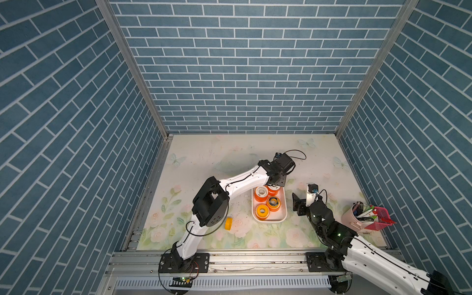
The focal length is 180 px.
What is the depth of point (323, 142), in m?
1.22
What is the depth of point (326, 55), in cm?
87.6
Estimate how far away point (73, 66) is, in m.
0.58
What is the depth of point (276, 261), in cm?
76.9
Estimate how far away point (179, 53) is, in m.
0.86
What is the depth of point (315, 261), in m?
0.75
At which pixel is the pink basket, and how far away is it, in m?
(381, 224), 0.794 m
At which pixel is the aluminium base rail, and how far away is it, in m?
(311, 261), 0.750 m
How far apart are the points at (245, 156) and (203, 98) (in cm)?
42.8
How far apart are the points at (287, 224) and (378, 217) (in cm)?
39.6
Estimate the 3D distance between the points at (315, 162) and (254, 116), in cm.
47.4
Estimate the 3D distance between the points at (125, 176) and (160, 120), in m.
0.43
